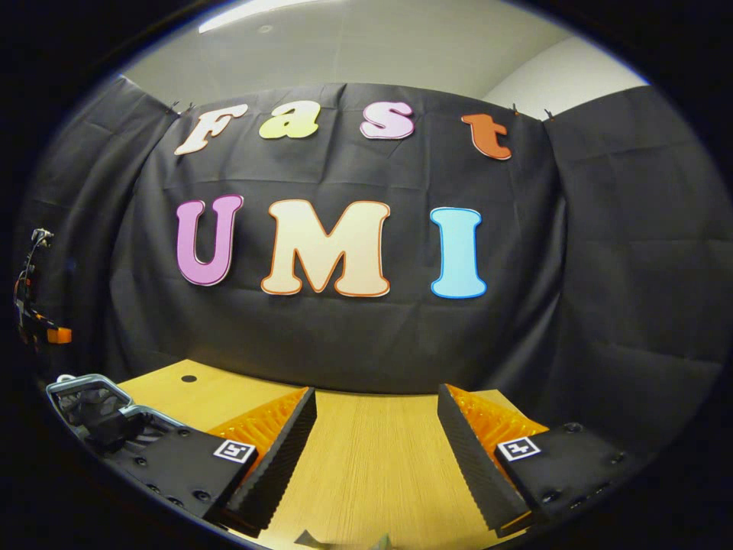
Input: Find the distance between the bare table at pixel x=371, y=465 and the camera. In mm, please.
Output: 347 mm from the camera.
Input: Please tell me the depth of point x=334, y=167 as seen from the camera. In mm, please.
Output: Close to 706 mm.
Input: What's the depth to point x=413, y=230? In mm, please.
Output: Its depth is about 695 mm.
